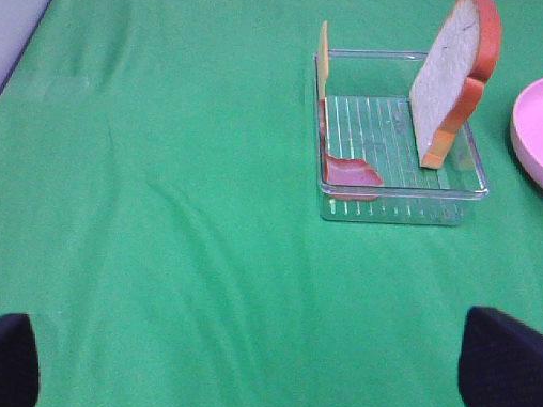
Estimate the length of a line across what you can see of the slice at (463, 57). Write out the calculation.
Physical size: about 13.9 cm
Opposite edges: (417, 149), (492, 0)
Apparent size = sqrt((492 - 417)^2 + (149 - 0)^2) = 167 px
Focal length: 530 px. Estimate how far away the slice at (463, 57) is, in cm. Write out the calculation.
Depth = focal length * physical size / apparent size = 530 * 13.9 / 167 = 44.1 cm
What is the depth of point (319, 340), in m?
0.39
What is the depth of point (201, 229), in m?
0.45
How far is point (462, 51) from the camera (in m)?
0.44
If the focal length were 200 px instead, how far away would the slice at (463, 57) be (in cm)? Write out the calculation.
Depth = focal length * physical size / apparent size = 200 * 13.9 / 167 = 16.6 cm
